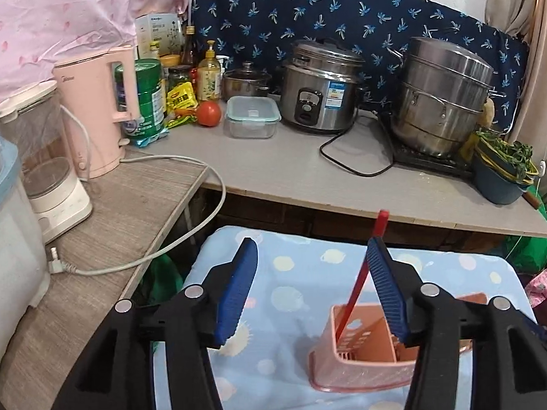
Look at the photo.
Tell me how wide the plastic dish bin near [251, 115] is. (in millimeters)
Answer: Approximately 146 mm.
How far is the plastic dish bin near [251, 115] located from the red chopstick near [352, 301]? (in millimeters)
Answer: Approximately 548 mm.
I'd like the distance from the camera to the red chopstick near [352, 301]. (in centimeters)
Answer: Approximately 20.5 cm.
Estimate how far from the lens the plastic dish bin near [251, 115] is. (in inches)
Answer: Approximately 25.3 in.
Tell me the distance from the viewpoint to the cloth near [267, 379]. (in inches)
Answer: Approximately 9.4 in.
